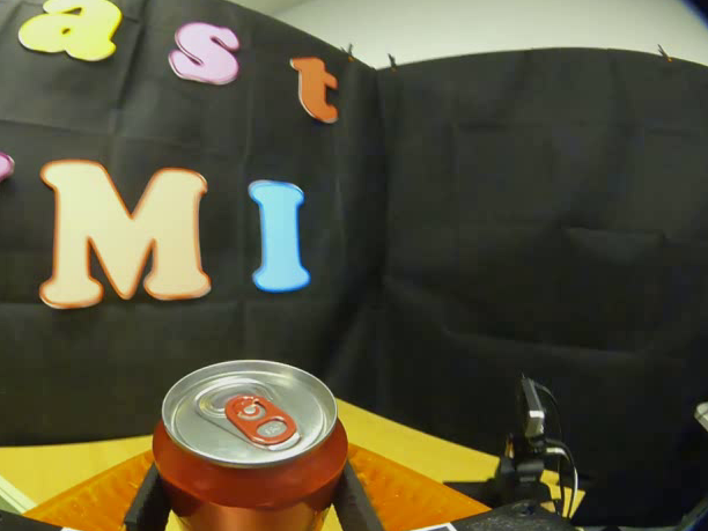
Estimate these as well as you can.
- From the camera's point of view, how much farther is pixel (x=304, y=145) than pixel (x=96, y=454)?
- Just about 17.8in.
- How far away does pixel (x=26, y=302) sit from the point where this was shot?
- I'd say 16.7in.
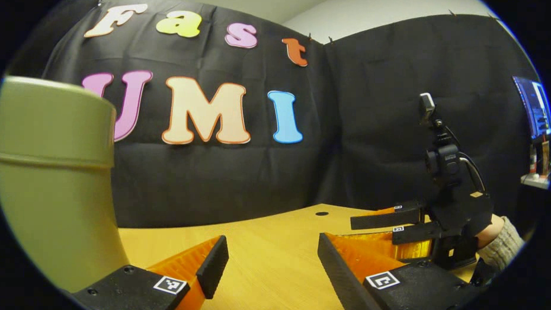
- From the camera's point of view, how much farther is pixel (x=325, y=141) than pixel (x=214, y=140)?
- Just about 13.0in.
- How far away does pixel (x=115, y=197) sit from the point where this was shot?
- I'd say 17.1in.
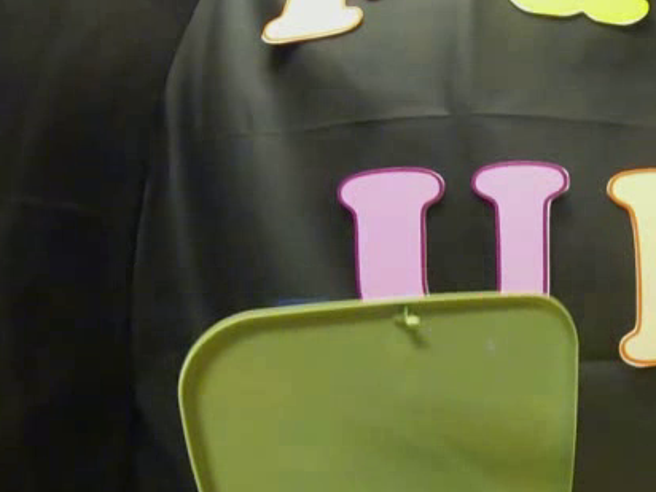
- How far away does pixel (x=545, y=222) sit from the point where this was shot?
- I'd say 23.2in.
